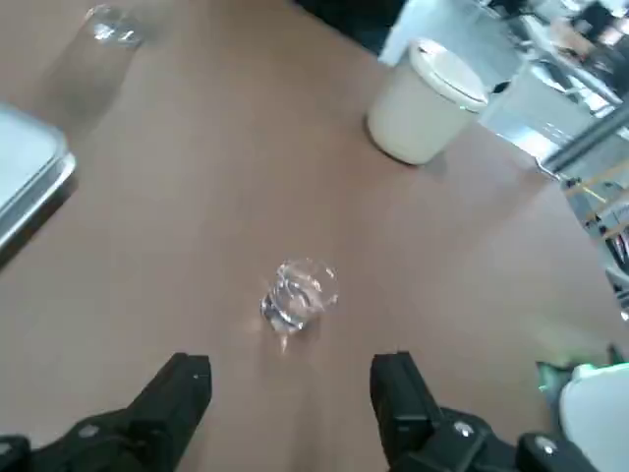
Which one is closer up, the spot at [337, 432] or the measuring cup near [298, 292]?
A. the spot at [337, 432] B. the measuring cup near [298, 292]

A.

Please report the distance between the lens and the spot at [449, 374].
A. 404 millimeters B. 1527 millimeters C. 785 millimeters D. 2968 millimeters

A.

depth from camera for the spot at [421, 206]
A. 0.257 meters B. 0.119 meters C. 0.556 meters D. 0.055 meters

C.

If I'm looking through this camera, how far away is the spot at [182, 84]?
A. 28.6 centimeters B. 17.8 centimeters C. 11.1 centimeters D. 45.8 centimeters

D.

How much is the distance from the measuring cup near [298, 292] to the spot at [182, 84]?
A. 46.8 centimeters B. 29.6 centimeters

B.

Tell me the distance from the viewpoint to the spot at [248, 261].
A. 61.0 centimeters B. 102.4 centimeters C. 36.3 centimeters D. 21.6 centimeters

C.

